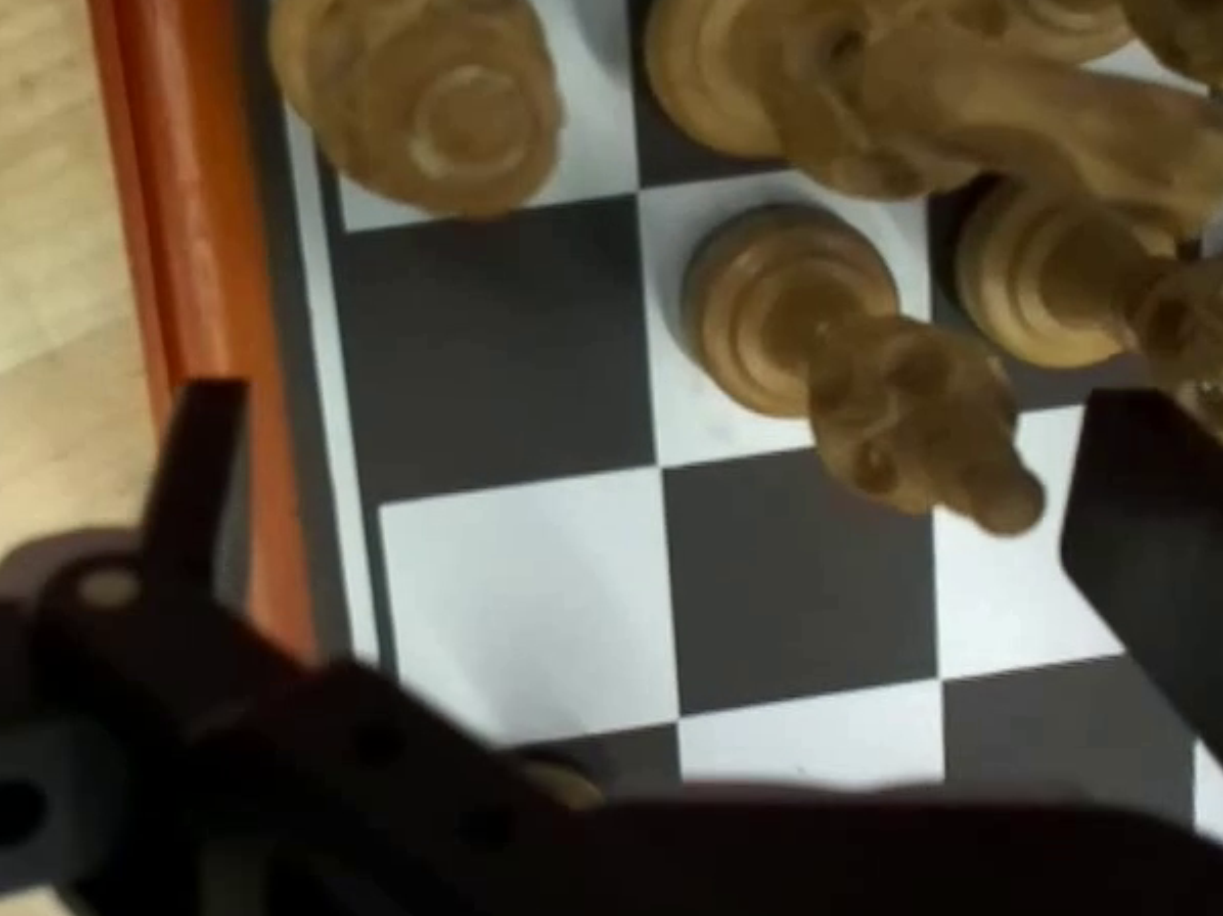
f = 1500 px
Placing a thin print of this photo face up on a lightbox and looking down, which side would the dark square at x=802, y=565 appear on: left or right?
Answer: right
To blur out the dark square for privacy, which half of the image can stay sharp, right or left?
Answer: left
